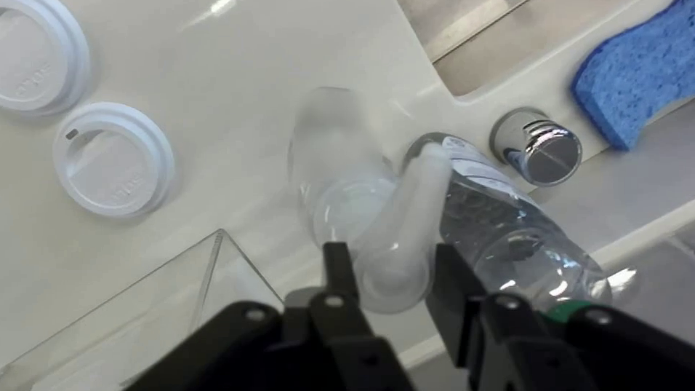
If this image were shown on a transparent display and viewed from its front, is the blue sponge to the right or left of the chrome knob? Right
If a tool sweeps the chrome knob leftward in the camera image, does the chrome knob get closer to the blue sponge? No
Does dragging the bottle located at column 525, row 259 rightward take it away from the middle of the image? Yes
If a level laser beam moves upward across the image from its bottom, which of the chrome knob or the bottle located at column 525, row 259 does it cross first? The bottle
